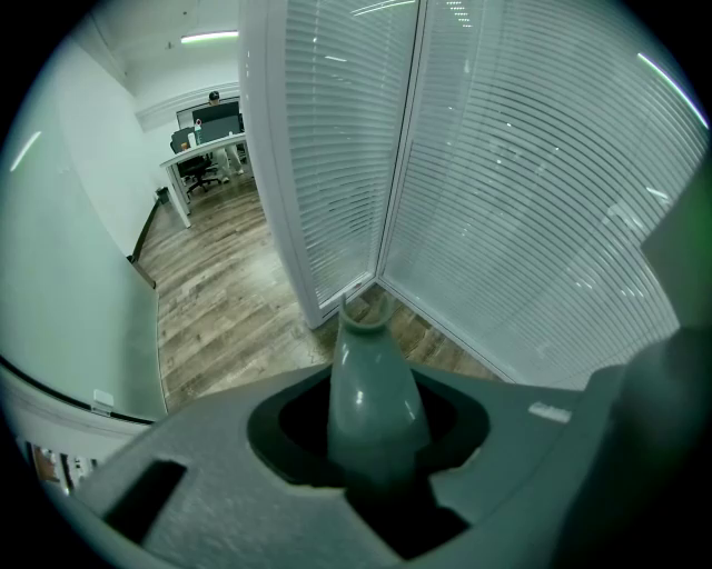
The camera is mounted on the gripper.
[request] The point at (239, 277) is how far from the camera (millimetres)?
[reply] I'd say 999 mm.
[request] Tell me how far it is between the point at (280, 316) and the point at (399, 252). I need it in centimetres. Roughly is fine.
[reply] I get 71 cm.
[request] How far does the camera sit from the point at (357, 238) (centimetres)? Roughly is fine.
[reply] That's 70 cm.
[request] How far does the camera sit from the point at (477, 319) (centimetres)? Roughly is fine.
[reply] Approximately 68 cm.
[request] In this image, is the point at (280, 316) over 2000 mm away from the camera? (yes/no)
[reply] no
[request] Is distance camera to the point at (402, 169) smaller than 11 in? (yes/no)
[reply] no
